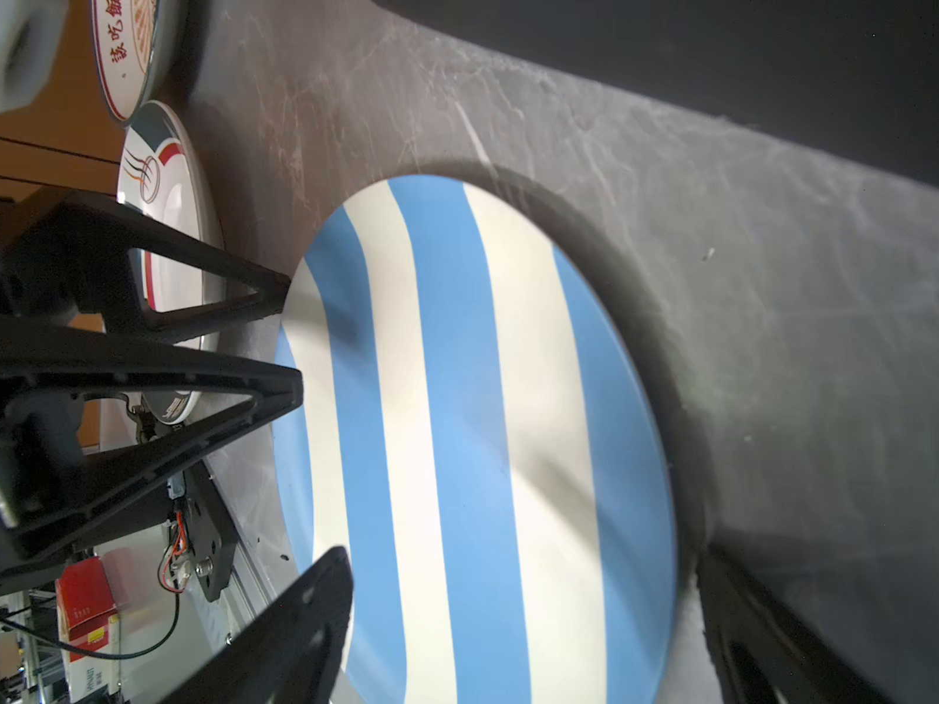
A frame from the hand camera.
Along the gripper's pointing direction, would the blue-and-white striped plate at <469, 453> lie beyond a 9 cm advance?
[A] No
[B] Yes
A
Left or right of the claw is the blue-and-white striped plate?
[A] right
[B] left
B
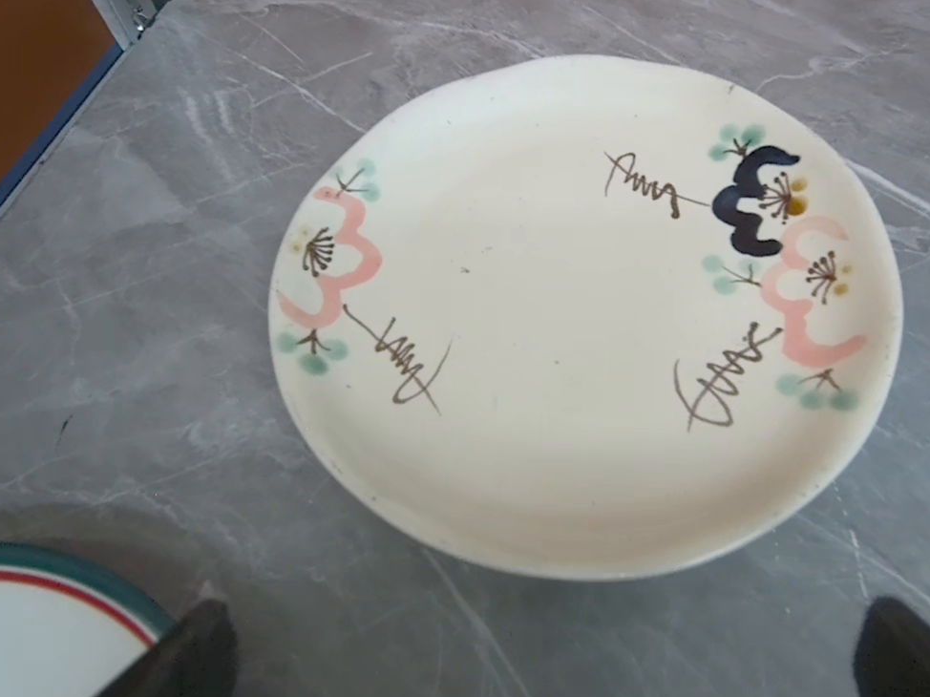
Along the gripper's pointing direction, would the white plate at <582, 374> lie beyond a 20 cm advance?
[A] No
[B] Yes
A
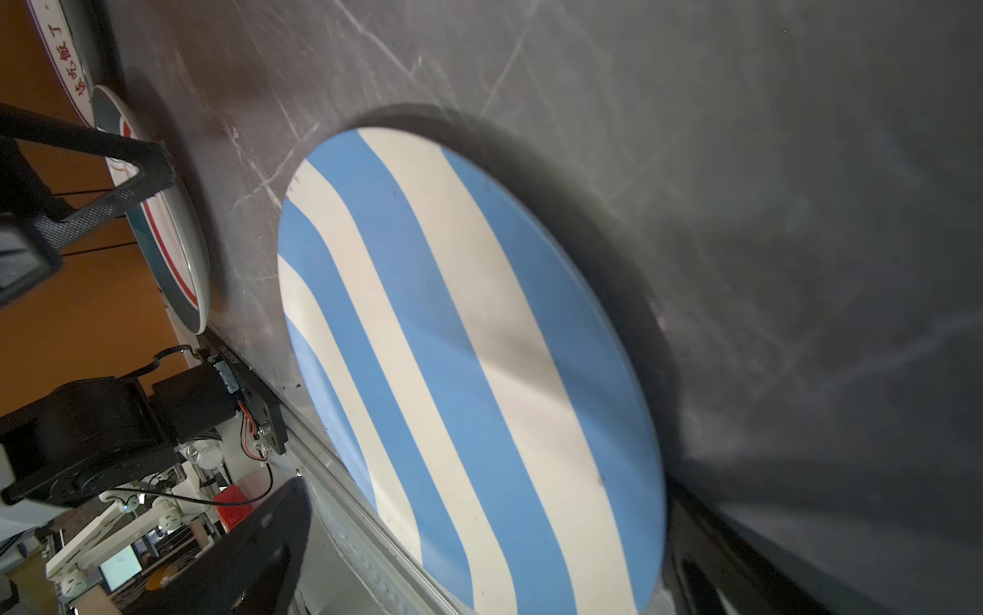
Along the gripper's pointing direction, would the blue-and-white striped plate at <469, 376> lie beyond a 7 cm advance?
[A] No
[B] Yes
A
